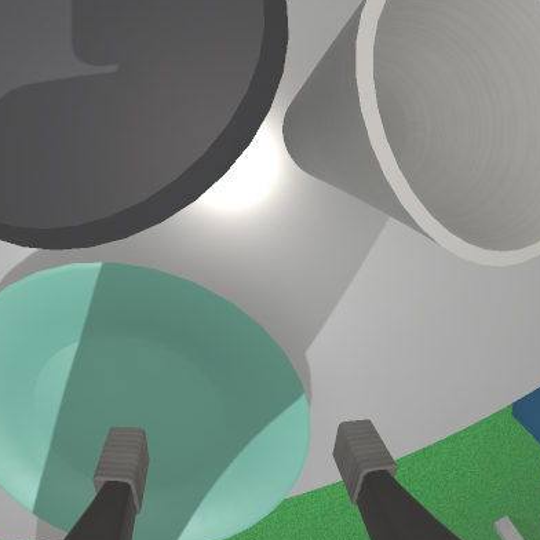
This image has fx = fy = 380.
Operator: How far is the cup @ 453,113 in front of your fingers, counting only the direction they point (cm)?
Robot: 3.9 centimeters.
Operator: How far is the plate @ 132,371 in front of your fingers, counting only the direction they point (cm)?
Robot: 9.9 centimeters.
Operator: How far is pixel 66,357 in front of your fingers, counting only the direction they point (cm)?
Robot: 9.9 centimeters.
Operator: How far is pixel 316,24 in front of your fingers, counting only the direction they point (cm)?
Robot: 10.0 centimeters.
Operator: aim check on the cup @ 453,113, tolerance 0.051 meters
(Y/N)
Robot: N.
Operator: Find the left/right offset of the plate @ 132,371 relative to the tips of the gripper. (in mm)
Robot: 48 millimeters to the left.
